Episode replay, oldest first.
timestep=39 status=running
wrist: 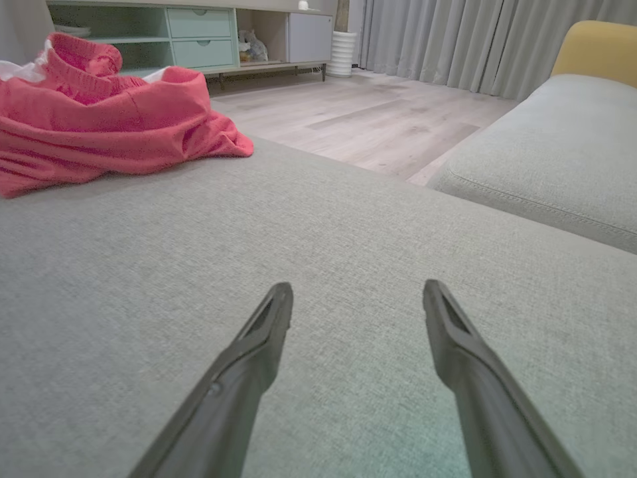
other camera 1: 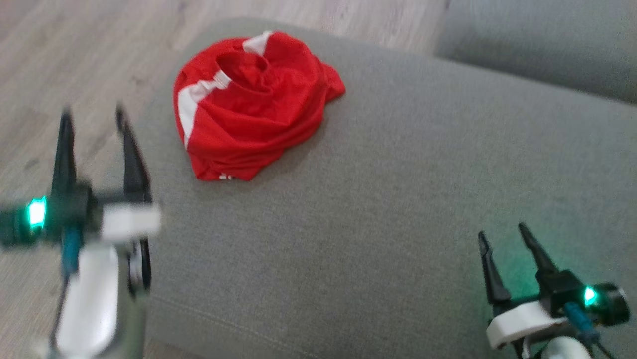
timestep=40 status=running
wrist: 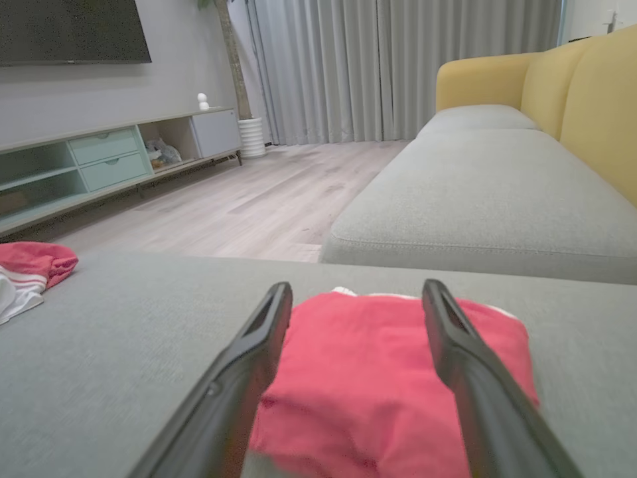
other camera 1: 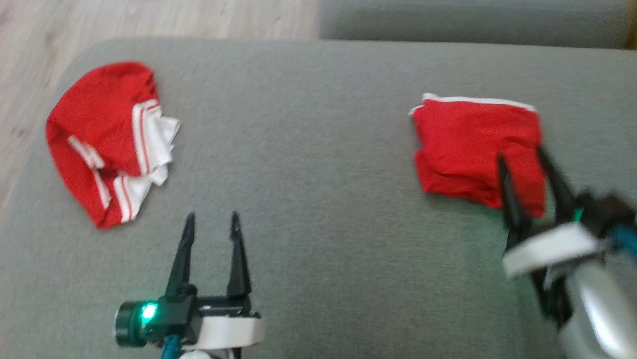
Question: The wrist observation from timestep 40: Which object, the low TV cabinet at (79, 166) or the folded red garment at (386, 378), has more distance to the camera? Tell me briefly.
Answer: The low TV cabinet sits farther back.

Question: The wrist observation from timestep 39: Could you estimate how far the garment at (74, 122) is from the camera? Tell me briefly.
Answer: About 295 millimeters from the camera.

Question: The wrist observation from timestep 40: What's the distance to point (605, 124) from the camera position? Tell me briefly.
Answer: It's about 782 millimeters away.

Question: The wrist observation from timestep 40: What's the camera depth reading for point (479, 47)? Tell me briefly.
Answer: 2959 millimeters or so.

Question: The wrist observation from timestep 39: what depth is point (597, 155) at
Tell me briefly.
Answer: About 521 millimeters.

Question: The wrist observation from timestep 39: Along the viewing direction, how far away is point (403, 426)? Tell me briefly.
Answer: It's 129 millimeters away.

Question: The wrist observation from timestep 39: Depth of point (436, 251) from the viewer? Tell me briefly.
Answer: It's about 234 millimeters away.

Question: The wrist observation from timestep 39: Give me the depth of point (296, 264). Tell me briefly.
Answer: Point (296, 264) sits about 218 millimeters away.

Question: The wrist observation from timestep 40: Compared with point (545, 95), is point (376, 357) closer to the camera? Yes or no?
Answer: yes

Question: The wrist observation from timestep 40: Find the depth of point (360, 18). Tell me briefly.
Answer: Around 3274 millimeters.

